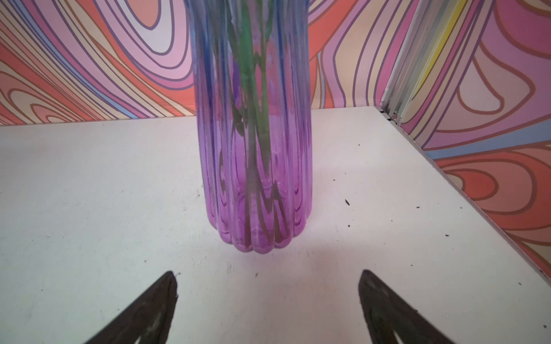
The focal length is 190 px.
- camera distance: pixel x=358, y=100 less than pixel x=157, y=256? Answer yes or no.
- no
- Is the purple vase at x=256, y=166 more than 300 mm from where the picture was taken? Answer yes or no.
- no
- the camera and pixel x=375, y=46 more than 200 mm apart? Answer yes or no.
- yes
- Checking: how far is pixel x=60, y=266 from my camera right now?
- Somewhere near 182 mm.
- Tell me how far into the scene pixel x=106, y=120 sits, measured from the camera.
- Roughly 415 mm from the viewpoint.
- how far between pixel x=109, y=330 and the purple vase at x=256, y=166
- Roughly 97 mm in a straight line.
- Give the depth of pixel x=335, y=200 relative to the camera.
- 227 mm or so.
